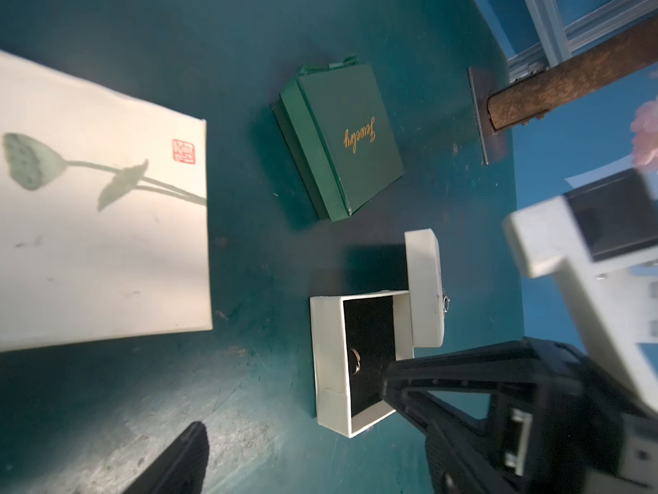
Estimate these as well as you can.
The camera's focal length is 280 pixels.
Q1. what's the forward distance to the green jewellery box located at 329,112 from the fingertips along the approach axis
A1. about 135 mm

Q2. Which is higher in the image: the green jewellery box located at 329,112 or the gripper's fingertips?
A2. the green jewellery box located at 329,112

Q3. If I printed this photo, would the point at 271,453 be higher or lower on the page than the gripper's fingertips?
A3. lower

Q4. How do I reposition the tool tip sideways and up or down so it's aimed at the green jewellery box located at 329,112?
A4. right by 7 mm; up by 88 mm

